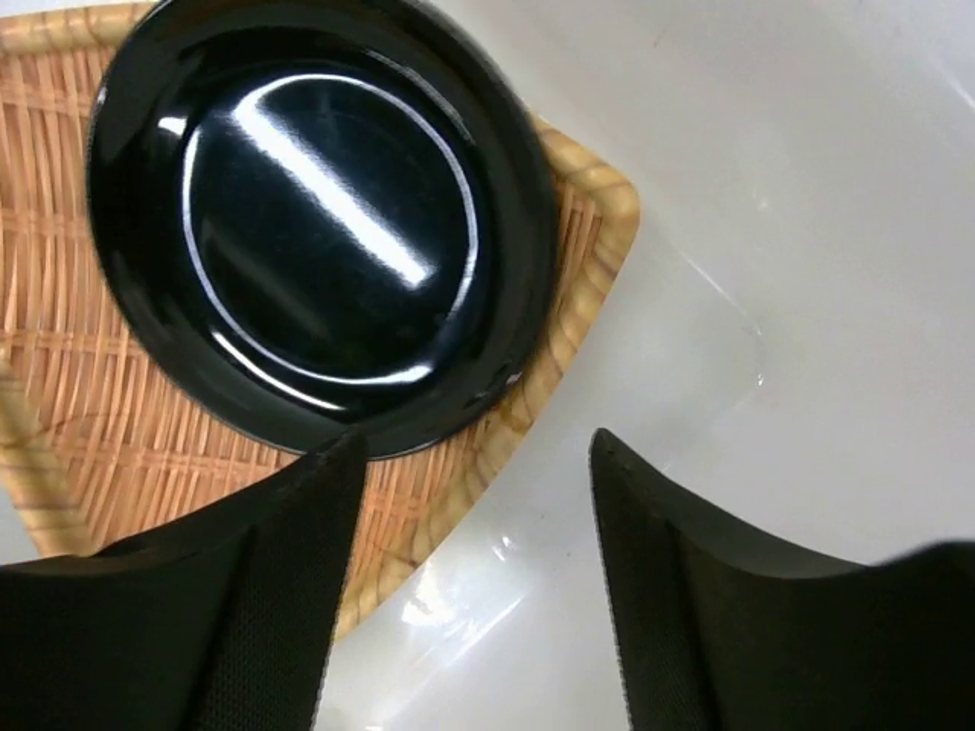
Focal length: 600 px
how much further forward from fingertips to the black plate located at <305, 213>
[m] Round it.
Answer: 0.07 m
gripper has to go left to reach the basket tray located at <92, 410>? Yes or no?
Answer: yes
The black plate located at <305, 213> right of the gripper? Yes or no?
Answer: no
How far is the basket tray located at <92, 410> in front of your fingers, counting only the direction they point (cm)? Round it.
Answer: 4 cm
